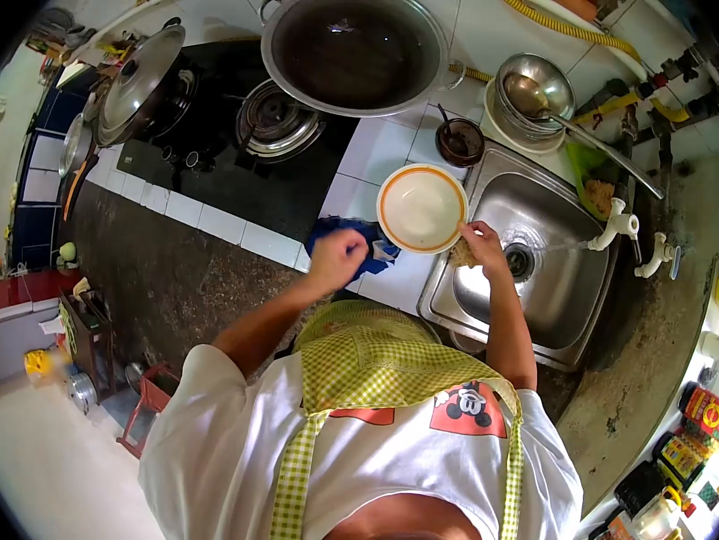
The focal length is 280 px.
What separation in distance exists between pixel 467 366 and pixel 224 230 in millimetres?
1555

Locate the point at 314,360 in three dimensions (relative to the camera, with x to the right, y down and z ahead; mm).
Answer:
(-42, 84, 245)

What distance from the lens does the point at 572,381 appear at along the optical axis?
1.720 ft

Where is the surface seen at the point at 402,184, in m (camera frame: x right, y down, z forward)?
(0.088, -0.175, 0.544)

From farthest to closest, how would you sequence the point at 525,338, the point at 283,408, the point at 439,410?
the point at 525,338 → the point at 439,410 → the point at 283,408

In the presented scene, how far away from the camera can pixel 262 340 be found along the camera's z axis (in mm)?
362

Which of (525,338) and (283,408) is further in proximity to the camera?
(525,338)

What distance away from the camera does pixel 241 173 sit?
1.647 ft

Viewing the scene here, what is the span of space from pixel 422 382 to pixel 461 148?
1.580ft

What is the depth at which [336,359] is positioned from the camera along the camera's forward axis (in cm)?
24.3

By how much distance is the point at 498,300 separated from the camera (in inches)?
16.56

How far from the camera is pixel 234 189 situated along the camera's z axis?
0.507m

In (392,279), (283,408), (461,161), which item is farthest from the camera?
(392,279)

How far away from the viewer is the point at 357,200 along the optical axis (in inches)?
22.86

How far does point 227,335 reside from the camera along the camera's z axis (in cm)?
34.8

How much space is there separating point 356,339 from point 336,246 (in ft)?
0.629

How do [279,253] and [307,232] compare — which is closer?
[307,232]

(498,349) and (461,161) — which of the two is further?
(461,161)

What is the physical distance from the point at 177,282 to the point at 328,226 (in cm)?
142.4

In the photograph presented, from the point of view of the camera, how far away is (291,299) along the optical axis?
1.291 ft

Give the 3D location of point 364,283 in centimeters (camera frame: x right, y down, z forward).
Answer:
(1.2, 3.0, 59.5)

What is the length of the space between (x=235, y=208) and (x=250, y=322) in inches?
10.42

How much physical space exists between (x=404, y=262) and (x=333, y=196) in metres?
0.208
